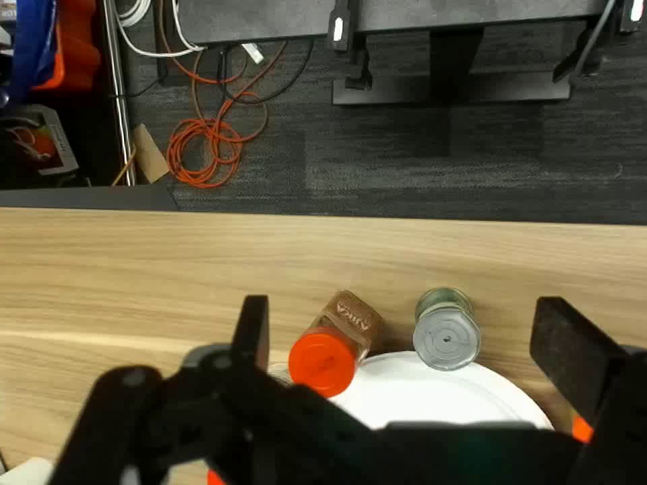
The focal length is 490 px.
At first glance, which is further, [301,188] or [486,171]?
[301,188]

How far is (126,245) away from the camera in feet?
1.488

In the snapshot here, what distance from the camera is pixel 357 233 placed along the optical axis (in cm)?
40.6

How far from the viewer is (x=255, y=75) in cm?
149.1

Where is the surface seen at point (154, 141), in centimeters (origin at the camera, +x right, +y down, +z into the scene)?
(-54.8, -32.9, 159.0)

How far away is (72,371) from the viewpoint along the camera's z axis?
484 mm

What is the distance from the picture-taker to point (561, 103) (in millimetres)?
1312

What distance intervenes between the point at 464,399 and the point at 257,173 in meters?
1.219

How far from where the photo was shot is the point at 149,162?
159.2cm

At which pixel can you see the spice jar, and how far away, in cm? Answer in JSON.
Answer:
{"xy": [324, 360], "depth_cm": 31.2}

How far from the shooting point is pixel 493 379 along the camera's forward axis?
0.376m

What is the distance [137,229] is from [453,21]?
0.338 meters

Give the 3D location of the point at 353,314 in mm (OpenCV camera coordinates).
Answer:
(22, 53, 367)

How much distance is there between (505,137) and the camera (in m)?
1.351

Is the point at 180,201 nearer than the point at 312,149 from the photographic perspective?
No

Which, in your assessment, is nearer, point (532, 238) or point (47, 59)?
point (532, 238)

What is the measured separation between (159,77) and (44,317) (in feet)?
4.127

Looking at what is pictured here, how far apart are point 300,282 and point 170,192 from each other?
4.218ft
